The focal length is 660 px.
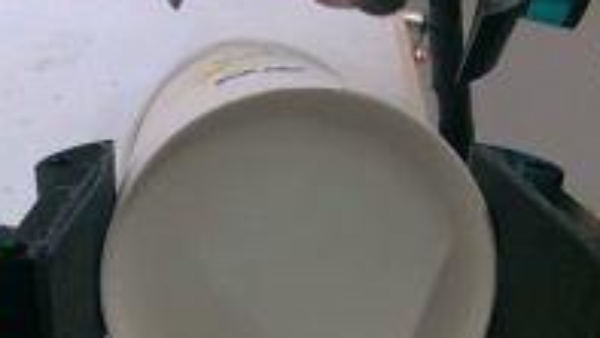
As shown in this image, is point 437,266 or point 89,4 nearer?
point 437,266

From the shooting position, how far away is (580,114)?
1.490 meters

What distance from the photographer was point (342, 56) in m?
0.434

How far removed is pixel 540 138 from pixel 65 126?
1223mm

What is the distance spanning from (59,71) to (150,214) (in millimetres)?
314

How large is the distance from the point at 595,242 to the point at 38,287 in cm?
6.3

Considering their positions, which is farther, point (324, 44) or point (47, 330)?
point (324, 44)

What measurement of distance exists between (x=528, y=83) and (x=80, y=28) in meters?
1.338

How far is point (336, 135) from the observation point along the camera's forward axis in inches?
3.36

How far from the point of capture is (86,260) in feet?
0.276

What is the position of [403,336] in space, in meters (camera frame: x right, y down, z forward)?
(0.014, 0.023, 0.091)

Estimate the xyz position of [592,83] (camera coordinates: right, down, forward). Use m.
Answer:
(0.672, -0.197, 1.611)

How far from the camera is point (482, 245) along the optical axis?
88 mm

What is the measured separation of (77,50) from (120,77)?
0.041 meters

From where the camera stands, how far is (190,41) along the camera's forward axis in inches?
16.60

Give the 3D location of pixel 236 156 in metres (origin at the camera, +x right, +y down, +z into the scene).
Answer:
(-0.008, -0.002, 0.084)

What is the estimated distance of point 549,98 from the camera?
1.530m

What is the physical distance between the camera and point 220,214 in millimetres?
86

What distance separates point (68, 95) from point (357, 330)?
0.298 metres

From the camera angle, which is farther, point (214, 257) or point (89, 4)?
point (89, 4)

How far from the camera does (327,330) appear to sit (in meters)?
0.090
